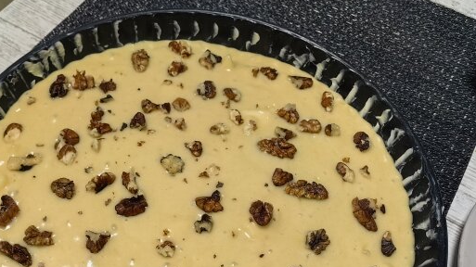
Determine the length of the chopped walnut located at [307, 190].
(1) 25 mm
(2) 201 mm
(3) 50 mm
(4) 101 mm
1
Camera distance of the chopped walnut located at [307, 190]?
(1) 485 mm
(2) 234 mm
1
